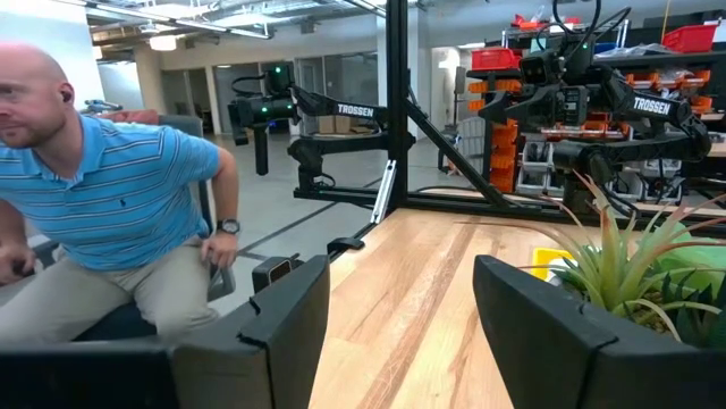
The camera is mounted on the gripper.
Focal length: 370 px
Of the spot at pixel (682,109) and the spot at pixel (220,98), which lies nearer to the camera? The spot at pixel (682,109)
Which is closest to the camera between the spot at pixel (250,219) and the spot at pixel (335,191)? The spot at pixel (335,191)
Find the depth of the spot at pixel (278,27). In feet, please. 16.6 feet
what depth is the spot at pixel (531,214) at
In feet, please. 2.3 feet
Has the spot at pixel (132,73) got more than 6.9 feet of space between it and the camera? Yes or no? Yes
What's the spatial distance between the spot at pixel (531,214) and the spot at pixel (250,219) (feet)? 9.8 feet
